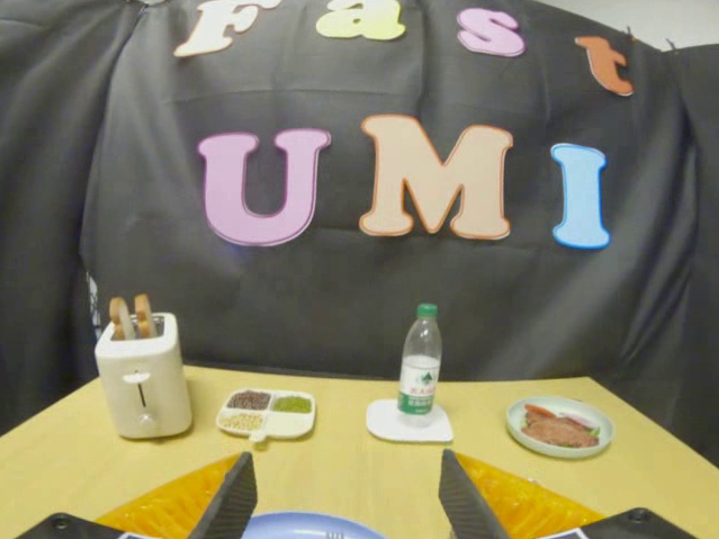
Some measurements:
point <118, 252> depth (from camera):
82 centimeters
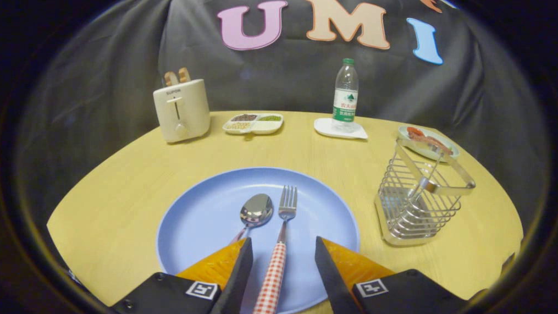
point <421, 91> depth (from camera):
57 centimeters
